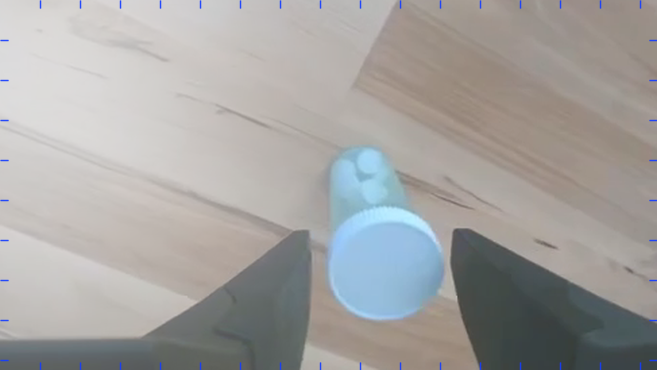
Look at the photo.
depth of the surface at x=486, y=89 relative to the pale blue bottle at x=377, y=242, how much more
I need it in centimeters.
Approx. 5.3 centimeters

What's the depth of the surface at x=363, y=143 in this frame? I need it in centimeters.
Approx. 15.3 centimeters

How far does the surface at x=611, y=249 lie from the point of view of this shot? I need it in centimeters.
Approx. 17.0 centimeters

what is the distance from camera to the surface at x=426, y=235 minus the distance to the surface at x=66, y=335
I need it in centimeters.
Approx. -8.4 centimeters

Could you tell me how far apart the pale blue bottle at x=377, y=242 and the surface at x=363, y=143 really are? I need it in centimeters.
Approx. 6.5 centimeters

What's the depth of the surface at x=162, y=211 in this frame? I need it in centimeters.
Approx. 16.0 centimeters

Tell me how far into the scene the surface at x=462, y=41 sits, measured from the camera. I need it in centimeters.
Approx. 14.1 centimeters

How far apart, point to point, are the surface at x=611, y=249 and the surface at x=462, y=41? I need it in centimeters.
Approx. 10.6 centimeters

